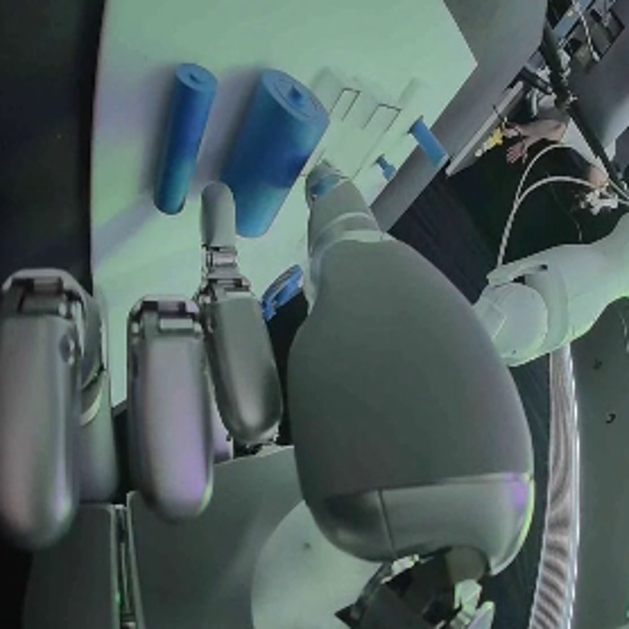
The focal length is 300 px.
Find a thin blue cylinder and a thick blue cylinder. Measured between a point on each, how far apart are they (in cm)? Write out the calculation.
Thin blue cylinder: pixel (182, 139), depth ≈ 9.4 cm
Thick blue cylinder: pixel (272, 150), depth ≈ 11.4 cm
Gap in the image plane ≈ 3.0 cm
Depth gap = 11.4 − 9.4 = 2.0 cm
Distance = √(gap in the image plane² + depth gap²) = √(3.0² + 2.0²) = 3.6 cm
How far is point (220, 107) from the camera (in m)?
0.12
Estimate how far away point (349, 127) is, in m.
0.17
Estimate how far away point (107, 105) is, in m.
0.08
